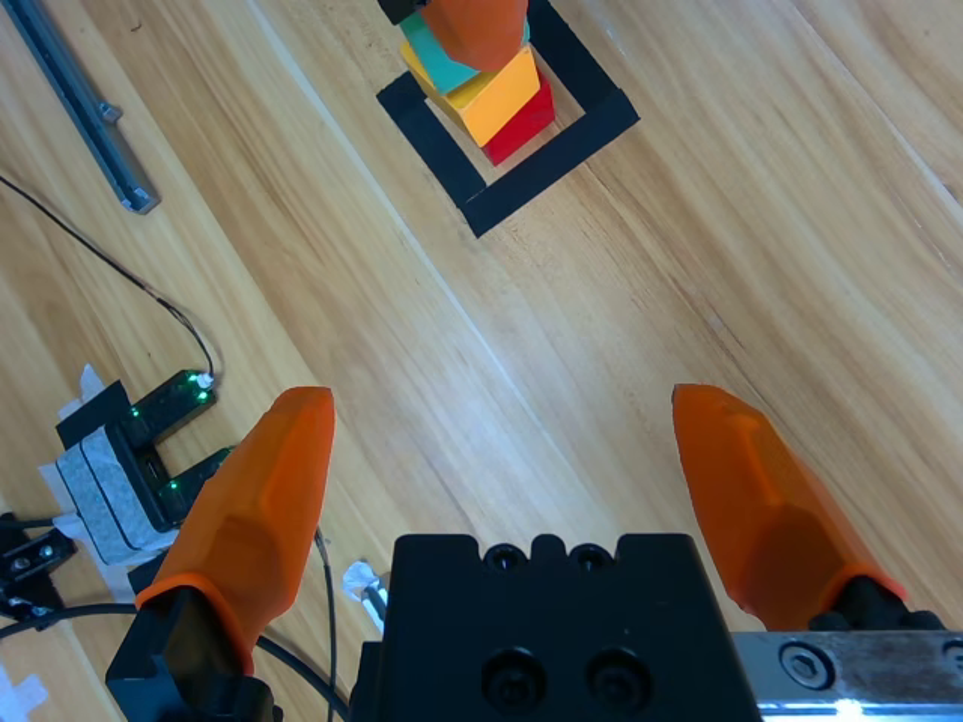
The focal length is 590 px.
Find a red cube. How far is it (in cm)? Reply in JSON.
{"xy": [536, 113], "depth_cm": 28.4}
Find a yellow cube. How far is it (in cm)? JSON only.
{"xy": [489, 98], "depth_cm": 24.1}
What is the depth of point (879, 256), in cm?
27.4
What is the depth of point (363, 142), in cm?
32.8
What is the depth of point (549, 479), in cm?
30.4
